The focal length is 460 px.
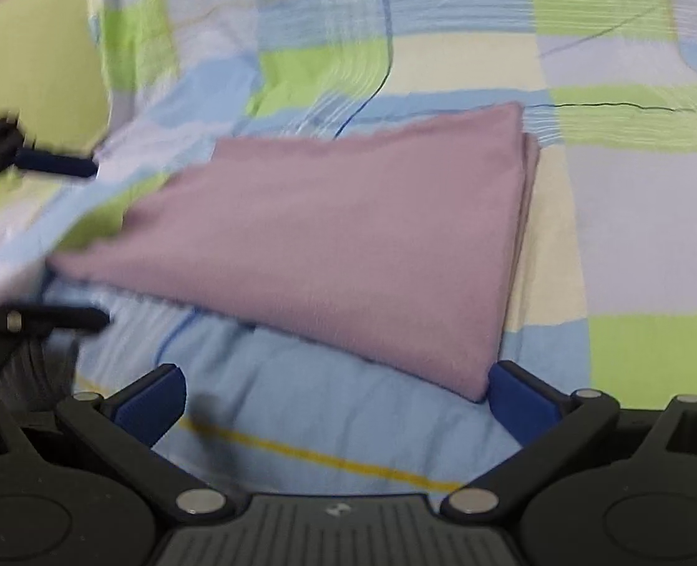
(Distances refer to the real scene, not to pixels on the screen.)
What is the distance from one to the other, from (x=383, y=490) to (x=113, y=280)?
0.185m

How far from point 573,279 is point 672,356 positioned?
0.053m

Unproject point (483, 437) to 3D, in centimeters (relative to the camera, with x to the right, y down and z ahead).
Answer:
(3.9, 4.5, 12.7)

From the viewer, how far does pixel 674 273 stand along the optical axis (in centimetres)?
15.3

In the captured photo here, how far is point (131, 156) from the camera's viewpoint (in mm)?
474

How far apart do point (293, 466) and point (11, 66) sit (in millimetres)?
1107

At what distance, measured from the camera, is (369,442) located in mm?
135

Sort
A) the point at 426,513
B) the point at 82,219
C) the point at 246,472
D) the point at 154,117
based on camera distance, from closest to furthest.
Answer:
1. the point at 426,513
2. the point at 246,472
3. the point at 82,219
4. the point at 154,117

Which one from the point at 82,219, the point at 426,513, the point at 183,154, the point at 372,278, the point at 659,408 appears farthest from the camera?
the point at 183,154

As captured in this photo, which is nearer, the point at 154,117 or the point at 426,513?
the point at 426,513

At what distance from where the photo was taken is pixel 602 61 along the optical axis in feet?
1.282

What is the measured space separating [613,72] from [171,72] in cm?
58.3

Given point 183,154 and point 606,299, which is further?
point 183,154

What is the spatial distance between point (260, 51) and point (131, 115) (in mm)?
231

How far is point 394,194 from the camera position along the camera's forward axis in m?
0.232

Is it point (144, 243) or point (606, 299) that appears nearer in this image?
point (606, 299)

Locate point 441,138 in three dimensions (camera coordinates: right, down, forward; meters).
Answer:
(0.054, -0.084, 0.260)

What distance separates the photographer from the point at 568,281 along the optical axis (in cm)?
16.8

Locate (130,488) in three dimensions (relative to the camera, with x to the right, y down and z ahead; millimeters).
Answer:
(-33, 32, 61)

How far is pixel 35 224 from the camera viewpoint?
1.215ft

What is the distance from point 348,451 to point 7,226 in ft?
1.511

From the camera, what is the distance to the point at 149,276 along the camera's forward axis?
22.1 centimetres

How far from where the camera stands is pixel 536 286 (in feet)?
0.559
